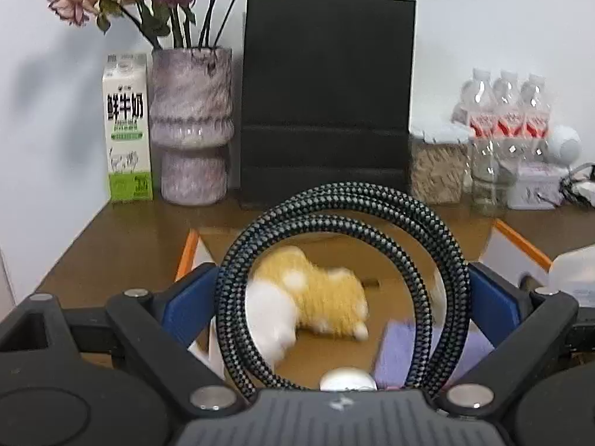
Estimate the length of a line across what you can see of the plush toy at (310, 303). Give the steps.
Physical size ≈ 5.5 cm
Endpoints: (301, 327), (325, 269)
Size in the image = √((325 − 301)² + (327 − 269)²) = 63 px
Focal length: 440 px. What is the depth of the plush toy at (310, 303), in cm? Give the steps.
Depth = focal length × physical size / size in the image = 440 × 5.5 / 63 = 38.4 cm
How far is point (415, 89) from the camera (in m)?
0.77
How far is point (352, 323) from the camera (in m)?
0.36
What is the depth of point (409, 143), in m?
0.69
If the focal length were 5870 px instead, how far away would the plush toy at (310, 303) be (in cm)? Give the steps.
Depth = focal length × physical size / size in the image = 5870 × 5.5 / 63 = 512.5 cm
